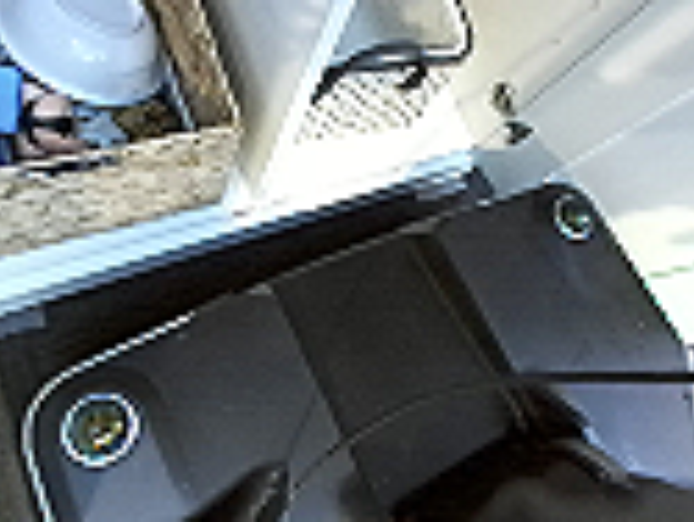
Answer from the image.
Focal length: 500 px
Q1. From where this photo was taken, how far away is the woven basket at column 69, row 180?
A1. Approximately 0.452 m.

Q2. From where this photo was taken, how far away is point column 580, row 452?
A2. Approximately 0.417 m.

Q3. From where this photo was taken, how far away is point column 147, row 435?
A3. Approximately 0.393 m.

Q4. From where this photo was taken, how far away is point column 169, row 52?
A4. Approximately 0.623 m.

Q5. From where this photo was taken, how far away is point column 2, row 102?
A5. Approximately 0.523 m.

Q6. From where this photo was taken, how far away is point column 396, row 252?
A6. Approximately 0.575 m.

